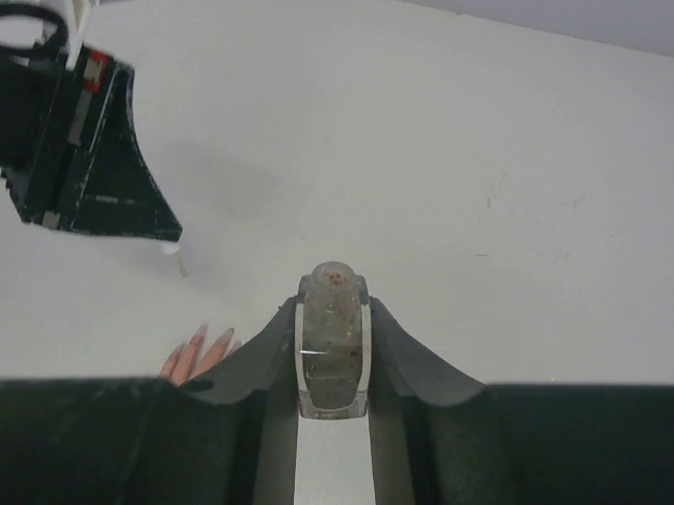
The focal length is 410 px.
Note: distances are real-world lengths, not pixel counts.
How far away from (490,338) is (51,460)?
0.456 metres

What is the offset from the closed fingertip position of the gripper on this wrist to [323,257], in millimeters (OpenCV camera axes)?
(-16, -18, 332)

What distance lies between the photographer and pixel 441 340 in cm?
44.3

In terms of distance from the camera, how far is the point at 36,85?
20.2 cm

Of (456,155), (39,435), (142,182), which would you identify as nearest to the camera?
(39,435)

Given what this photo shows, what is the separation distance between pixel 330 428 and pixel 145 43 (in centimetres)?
60.4

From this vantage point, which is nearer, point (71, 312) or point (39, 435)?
point (39, 435)

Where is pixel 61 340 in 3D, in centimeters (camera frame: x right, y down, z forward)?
(-31.8, 9.5, 46.8)

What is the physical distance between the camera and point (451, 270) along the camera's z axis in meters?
0.468

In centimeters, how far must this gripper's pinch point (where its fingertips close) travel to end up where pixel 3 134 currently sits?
18.5

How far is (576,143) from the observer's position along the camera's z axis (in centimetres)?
51.3

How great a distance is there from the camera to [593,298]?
44.9 centimetres

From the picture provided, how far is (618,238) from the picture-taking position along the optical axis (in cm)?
47.1

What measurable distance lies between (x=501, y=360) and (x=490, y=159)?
24.6cm

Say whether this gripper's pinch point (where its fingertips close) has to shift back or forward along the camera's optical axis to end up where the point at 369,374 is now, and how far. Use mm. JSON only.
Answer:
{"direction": "back", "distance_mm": 34}

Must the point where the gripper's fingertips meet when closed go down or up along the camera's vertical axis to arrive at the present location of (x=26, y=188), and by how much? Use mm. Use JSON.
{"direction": "up", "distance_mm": 53}

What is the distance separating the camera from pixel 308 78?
569 millimetres

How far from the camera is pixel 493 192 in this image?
498mm

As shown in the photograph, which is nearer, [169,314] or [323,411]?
[323,411]

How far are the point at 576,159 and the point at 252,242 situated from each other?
0.413 metres

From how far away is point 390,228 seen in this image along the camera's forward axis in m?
0.489

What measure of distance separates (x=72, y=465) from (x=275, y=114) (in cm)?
56.7

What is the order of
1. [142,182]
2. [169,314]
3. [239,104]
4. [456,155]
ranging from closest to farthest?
[142,182], [169,314], [456,155], [239,104]

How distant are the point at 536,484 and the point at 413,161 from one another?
1.684 ft

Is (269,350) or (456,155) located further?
(456,155)

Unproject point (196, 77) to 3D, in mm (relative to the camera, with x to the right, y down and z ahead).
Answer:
(-203, -259, 584)

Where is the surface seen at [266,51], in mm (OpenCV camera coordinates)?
(-103, -299, 591)
